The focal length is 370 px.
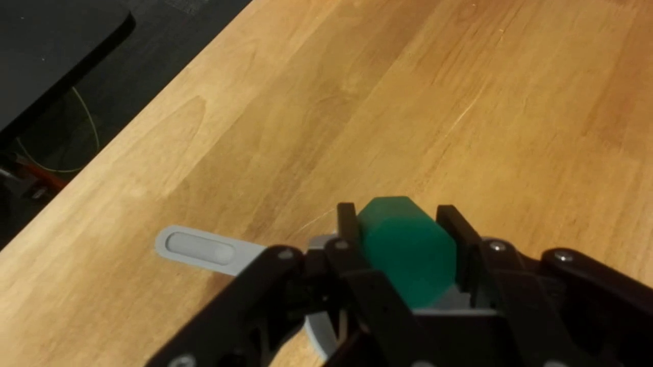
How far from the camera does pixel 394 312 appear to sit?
0.087 meters

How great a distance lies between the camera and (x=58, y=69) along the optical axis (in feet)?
1.148

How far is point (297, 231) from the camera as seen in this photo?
0.262 meters

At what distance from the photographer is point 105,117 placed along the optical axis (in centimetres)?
120.9

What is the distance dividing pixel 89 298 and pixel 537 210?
0.311 metres

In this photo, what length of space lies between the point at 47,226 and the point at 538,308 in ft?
1.014

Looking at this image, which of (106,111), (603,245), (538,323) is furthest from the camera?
(106,111)

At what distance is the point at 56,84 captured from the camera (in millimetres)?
346

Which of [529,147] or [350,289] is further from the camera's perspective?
[529,147]

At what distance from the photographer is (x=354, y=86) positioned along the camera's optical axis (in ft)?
1.011

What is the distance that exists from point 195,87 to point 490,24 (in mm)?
261

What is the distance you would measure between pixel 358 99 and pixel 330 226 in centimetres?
10.9

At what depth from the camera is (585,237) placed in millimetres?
254

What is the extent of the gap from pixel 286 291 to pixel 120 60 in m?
1.454

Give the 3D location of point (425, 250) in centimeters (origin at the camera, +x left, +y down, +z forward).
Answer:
(-3.7, 2.4, 14.2)

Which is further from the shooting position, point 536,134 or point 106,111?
point 106,111

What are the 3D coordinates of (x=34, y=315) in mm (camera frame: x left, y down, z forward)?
(192, 85, 245)

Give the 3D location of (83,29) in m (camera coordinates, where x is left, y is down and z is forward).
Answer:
(0.239, -0.154, 0.367)

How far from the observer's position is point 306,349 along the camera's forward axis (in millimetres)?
232

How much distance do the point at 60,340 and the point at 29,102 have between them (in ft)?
0.727

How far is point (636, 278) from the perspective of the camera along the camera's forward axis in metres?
0.243

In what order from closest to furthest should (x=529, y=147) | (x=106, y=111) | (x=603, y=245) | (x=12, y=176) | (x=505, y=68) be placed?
1. (x=603, y=245)
2. (x=529, y=147)
3. (x=505, y=68)
4. (x=12, y=176)
5. (x=106, y=111)

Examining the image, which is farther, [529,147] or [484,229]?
[529,147]
